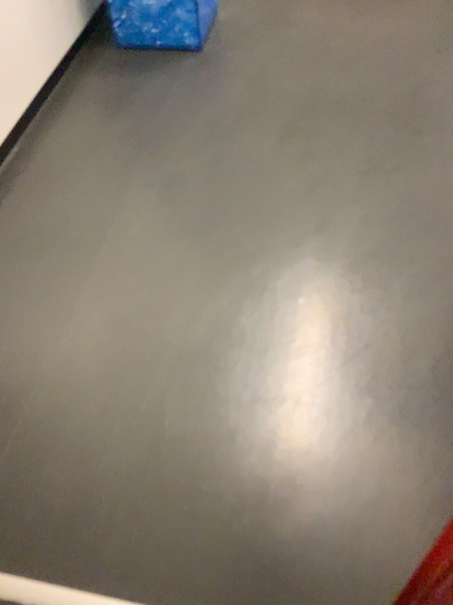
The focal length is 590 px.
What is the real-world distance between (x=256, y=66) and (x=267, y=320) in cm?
125

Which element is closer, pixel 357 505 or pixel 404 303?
pixel 357 505

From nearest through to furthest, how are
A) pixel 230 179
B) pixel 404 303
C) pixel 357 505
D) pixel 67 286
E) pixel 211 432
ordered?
pixel 357 505 < pixel 211 432 < pixel 404 303 < pixel 67 286 < pixel 230 179

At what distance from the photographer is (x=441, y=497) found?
3.98ft

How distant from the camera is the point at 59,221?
180 cm

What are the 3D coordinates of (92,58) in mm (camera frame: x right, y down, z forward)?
(-552, -1007, 2417)

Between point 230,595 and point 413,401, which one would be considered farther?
point 413,401

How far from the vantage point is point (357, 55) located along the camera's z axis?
2317mm

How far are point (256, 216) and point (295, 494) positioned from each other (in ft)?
2.79

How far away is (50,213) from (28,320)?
0.42 m

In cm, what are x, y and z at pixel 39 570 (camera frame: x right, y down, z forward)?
(-37, 52, 116)

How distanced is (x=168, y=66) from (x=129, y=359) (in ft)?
4.58

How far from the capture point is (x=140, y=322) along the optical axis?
1533 millimetres

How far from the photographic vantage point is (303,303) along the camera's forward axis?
155 cm

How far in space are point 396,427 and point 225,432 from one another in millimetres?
380

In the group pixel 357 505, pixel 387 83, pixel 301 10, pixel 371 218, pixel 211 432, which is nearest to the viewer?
pixel 357 505

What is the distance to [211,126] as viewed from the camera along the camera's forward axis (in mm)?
2070

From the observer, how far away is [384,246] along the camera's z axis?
1660mm

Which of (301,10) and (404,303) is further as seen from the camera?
(301,10)

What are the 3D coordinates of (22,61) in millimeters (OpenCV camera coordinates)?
(-685, -810, 1963)

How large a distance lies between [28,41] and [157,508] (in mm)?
1601

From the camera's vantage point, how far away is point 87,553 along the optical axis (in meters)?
1.17

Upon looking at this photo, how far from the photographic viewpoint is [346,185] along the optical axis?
184 cm
